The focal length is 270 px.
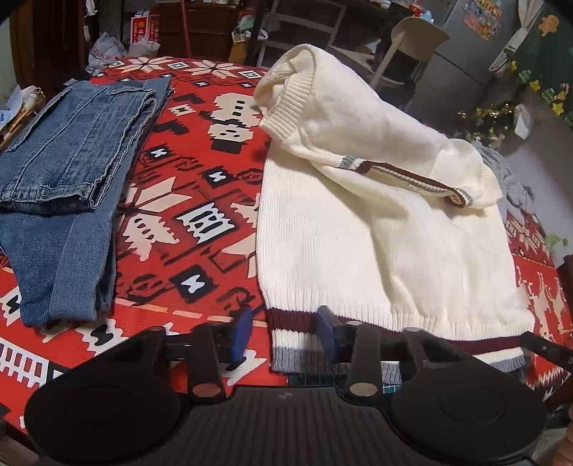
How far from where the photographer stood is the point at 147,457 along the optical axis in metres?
0.035

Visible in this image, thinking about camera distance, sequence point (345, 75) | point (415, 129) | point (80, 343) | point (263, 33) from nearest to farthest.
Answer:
point (80, 343), point (345, 75), point (415, 129), point (263, 33)

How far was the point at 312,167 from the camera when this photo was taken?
0.251 m

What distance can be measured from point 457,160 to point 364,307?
0.897 feet

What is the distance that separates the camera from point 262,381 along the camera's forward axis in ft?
0.487

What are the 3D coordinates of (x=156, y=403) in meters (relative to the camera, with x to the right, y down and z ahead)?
(-0.031, 0.037, 0.051)

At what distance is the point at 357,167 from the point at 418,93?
1.540 m

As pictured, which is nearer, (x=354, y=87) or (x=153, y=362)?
(x=153, y=362)

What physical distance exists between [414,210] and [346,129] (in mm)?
95

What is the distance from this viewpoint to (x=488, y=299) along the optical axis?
22.4 centimetres

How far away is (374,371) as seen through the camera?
0.070m

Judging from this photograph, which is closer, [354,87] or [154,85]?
[354,87]

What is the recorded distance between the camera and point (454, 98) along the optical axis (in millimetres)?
1233

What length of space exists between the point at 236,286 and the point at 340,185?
0.454 feet

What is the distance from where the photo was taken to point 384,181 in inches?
9.60

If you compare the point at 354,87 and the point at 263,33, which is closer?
the point at 354,87

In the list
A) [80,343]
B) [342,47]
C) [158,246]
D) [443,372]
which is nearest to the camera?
[443,372]

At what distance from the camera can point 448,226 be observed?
270 mm

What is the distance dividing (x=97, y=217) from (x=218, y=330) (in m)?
0.125

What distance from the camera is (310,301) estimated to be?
0.179 meters

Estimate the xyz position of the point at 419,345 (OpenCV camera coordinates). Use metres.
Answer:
(0.049, 0.035, 0.084)

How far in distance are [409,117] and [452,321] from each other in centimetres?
21.7

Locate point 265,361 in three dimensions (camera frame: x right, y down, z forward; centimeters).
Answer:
(-1.3, 6.9, 15.6)
